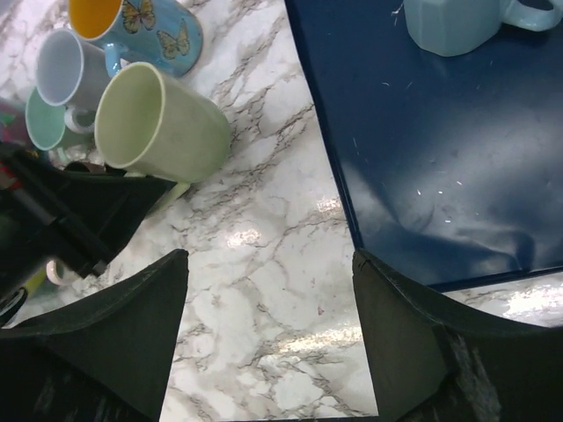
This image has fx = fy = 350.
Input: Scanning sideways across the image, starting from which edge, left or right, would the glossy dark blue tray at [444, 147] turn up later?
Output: Left
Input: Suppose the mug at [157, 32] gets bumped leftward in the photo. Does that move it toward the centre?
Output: No
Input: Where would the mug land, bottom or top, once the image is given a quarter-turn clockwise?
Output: Top
